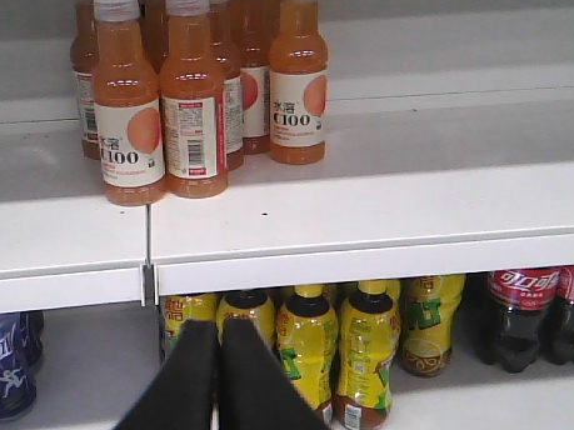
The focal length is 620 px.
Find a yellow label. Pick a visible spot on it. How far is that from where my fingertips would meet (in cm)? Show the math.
Where the fingertips would meet: pixel (219, 365), depth ≈ 12.0 cm
Yellow label: pixel (368, 335), depth ≈ 66.4 cm
Ahead = object depth − fingertip depth = 66.4 − 12.0 = 54.4 cm
Right of the fingertips ≈ 16.0 cm
Down from the fingertips ≈ 10.4 cm
Straight-line distance = √(ahead² + right² + down²) = √(54.4² + 16.0² + 10.4²) = 57.6 cm
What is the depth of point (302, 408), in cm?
8.6
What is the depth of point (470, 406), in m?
0.76
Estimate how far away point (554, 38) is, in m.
0.83
